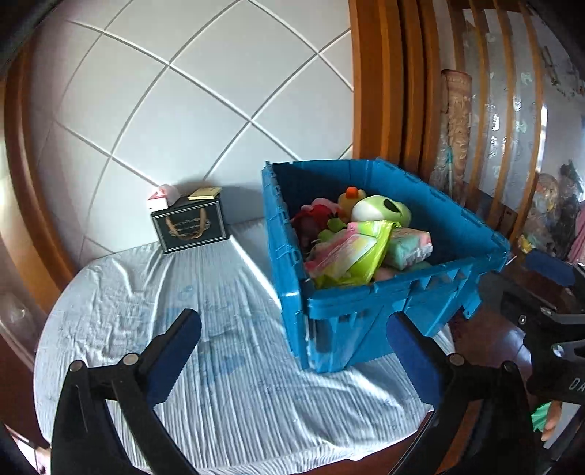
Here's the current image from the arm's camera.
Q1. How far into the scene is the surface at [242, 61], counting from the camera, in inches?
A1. 23.4in

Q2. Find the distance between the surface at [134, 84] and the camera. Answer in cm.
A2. 47.6cm

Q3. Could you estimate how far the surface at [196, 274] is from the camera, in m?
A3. 0.703m

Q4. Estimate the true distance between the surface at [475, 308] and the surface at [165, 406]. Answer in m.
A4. 0.693m

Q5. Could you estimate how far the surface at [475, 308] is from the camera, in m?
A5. 0.340m

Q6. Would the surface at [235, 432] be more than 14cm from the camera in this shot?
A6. Yep

